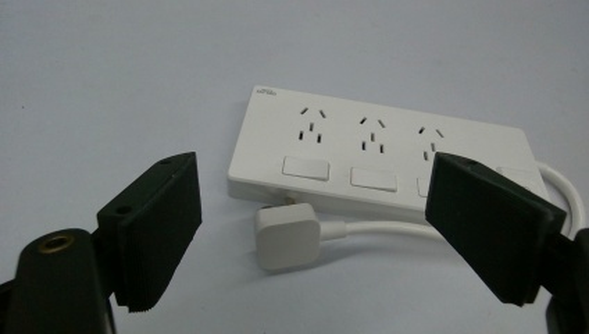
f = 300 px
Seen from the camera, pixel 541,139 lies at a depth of 258 mm.
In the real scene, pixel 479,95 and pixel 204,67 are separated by 259 mm, point to point.
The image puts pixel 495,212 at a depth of 79 mm.
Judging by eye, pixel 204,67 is 276 mm from the camera.
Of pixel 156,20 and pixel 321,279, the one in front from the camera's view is pixel 321,279.
